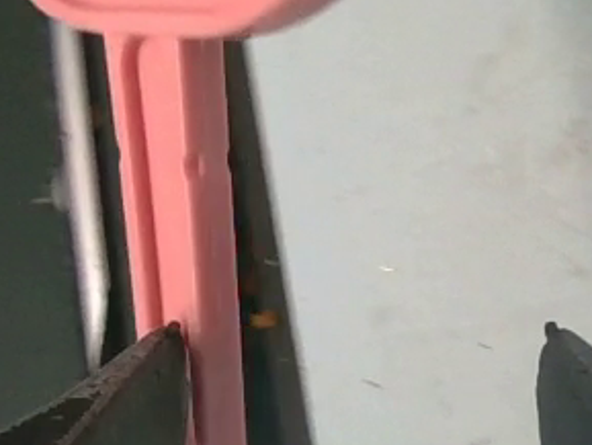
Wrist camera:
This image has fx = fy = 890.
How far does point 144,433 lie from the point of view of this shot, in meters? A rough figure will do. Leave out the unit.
0.12

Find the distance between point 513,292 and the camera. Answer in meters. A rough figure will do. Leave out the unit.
0.27

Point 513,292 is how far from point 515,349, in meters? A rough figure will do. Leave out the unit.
0.02

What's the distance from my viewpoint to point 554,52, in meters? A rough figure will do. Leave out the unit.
0.27

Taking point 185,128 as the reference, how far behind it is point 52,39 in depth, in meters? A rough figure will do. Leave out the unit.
0.24

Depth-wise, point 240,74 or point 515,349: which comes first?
point 515,349

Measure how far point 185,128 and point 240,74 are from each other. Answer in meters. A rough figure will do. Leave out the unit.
0.20

